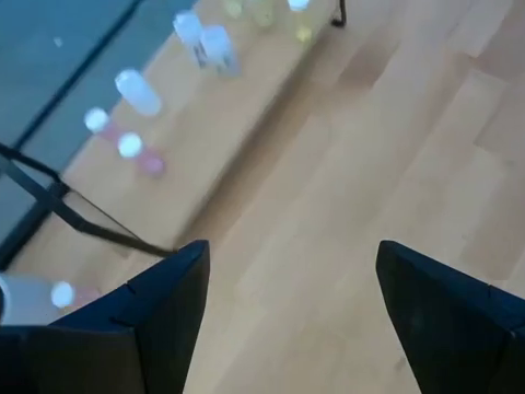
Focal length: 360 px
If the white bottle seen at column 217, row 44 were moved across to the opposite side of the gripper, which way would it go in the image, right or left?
right

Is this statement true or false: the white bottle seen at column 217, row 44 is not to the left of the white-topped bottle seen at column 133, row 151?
true

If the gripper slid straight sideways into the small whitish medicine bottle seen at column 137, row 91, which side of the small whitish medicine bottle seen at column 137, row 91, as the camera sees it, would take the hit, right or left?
right

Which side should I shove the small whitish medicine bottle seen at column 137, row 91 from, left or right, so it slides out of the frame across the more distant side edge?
left

